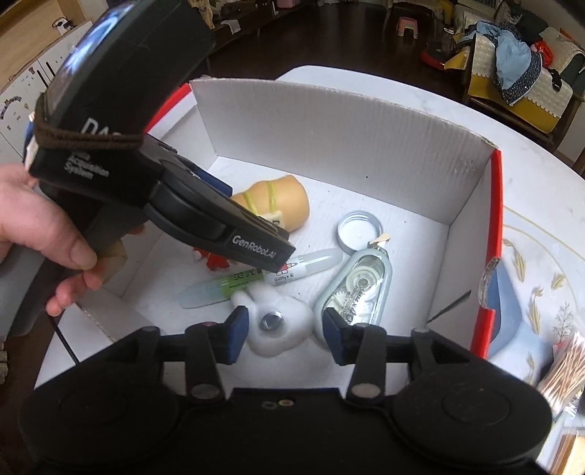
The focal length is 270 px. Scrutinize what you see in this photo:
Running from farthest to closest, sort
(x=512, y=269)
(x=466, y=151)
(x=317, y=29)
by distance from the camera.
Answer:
1. (x=317, y=29)
2. (x=512, y=269)
3. (x=466, y=151)

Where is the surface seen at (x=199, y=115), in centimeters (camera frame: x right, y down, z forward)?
(-9.3, -14.5, 25.6)

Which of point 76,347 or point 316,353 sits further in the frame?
point 76,347

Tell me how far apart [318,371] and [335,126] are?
197mm

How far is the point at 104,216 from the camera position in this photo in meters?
0.097

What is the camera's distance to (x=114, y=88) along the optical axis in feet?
0.211

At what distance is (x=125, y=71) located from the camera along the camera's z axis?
6.3cm

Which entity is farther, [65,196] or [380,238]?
[380,238]

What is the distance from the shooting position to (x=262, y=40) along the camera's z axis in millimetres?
2113

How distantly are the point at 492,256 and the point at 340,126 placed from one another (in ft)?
0.500

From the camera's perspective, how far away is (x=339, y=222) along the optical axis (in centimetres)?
23.9

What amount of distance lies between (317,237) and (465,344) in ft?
0.537

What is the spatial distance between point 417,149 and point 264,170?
16.6 centimetres

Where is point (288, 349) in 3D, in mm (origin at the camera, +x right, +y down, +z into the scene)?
(2, 78, 206)

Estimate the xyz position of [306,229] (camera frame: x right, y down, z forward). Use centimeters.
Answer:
(1.8, -2.1, 25.3)

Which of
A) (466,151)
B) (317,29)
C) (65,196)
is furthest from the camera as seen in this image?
(317,29)

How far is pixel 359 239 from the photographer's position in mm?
240

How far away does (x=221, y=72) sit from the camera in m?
1.838

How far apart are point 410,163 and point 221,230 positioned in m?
0.166

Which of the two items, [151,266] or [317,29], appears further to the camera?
[317,29]

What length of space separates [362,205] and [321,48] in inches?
93.47

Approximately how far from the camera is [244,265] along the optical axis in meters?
0.241

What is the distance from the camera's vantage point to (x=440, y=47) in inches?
63.25
